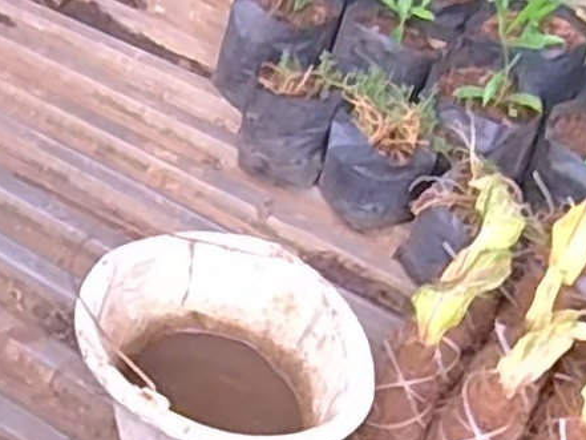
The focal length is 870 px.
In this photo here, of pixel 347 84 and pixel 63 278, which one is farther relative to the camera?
pixel 347 84

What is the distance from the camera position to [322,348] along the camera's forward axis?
786 mm

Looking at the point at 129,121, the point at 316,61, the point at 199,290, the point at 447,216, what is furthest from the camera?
the point at 129,121

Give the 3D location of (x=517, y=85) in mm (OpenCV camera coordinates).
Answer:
(273, -163, 1092)

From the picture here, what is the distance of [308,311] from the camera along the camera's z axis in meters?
0.795

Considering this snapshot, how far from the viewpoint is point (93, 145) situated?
3.684ft

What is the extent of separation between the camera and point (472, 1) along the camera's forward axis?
120.9cm

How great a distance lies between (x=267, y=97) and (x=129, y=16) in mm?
397

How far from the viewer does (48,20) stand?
130.0cm

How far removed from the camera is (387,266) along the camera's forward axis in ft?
3.441

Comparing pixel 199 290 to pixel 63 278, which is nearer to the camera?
pixel 199 290

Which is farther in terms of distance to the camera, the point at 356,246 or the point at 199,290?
the point at 356,246

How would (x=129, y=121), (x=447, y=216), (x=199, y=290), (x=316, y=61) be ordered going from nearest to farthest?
(x=199, y=290) → (x=447, y=216) → (x=316, y=61) → (x=129, y=121)

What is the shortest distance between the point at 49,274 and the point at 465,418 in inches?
18.39

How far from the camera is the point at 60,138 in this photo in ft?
3.665

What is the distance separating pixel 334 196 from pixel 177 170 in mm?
209

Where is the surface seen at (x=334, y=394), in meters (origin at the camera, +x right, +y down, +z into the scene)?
(0.036, 0.153, 0.765)

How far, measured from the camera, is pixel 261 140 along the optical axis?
42.05 inches

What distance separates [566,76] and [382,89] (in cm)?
25.0

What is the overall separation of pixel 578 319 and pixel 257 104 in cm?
45.3

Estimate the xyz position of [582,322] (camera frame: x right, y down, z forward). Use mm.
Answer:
(259, 92, 800)

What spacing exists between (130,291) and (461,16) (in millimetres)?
637

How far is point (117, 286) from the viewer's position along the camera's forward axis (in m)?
0.785
